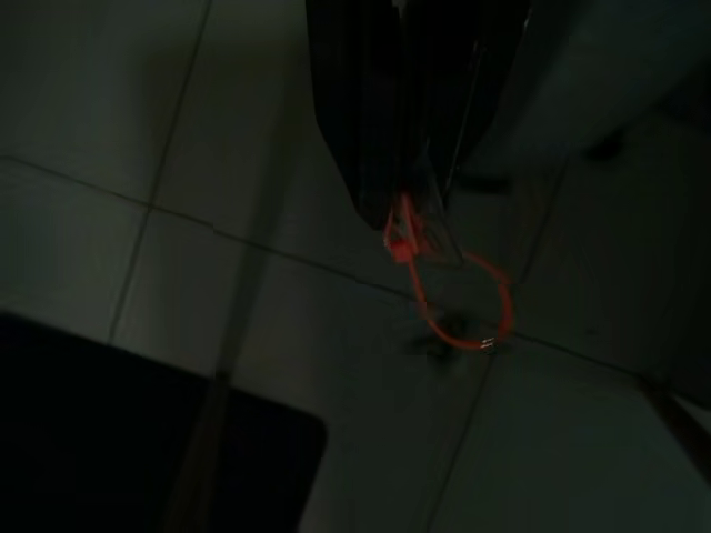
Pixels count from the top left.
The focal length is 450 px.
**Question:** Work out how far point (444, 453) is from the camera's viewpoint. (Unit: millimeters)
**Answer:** roughly 754 mm

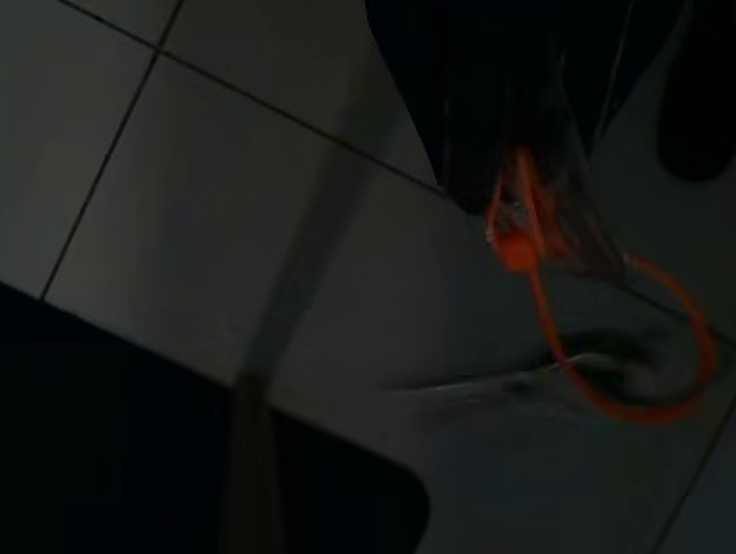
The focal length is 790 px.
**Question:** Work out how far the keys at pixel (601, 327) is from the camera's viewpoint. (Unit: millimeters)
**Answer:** roughly 687 mm

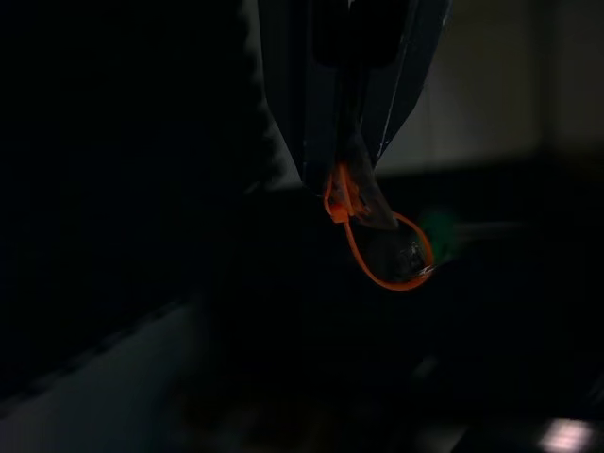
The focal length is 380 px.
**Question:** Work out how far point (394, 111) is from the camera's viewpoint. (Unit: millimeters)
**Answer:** roughly 79 mm

